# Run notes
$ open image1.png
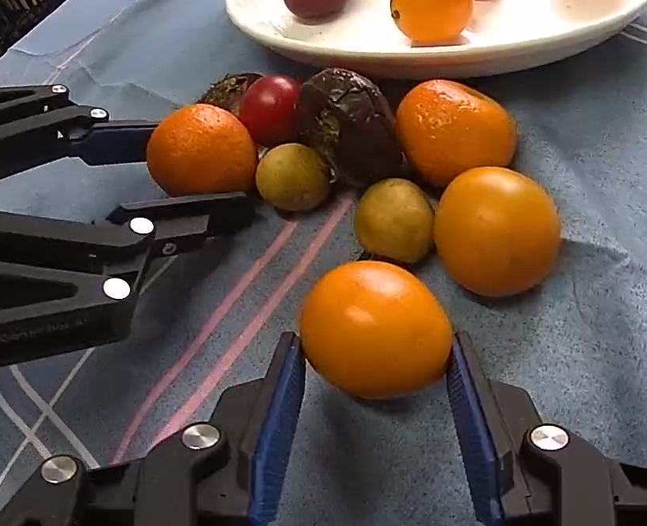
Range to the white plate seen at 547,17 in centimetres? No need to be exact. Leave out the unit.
20
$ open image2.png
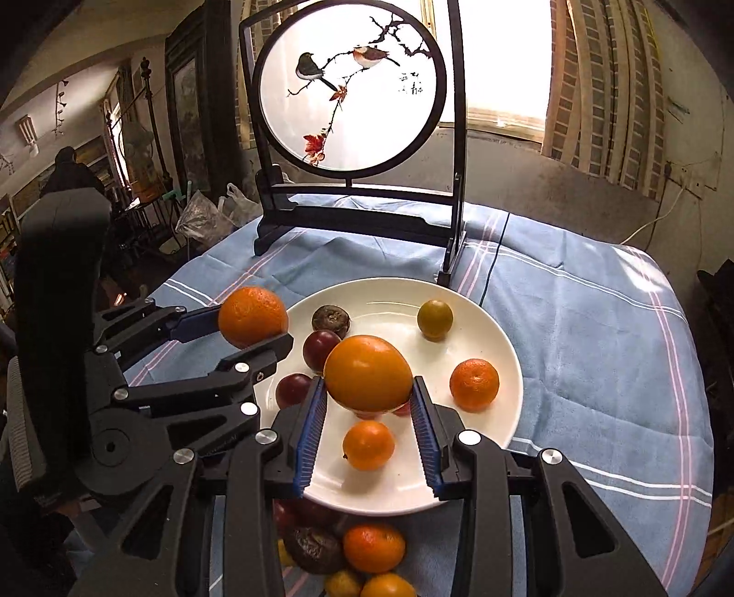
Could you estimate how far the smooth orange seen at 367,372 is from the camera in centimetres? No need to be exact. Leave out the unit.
11
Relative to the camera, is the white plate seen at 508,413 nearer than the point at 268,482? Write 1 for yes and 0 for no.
0
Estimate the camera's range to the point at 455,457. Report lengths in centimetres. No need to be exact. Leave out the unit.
7
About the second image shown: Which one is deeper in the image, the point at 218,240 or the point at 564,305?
point at 218,240
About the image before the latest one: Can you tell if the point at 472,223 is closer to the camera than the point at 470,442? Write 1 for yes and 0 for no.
0
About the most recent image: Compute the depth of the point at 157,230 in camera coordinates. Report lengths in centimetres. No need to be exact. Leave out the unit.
234
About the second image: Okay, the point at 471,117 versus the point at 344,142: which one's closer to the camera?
point at 344,142
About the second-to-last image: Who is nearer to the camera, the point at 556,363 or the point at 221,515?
point at 221,515
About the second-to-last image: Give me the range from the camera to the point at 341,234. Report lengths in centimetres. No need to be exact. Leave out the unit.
18
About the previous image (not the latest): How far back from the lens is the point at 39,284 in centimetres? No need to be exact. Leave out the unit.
12
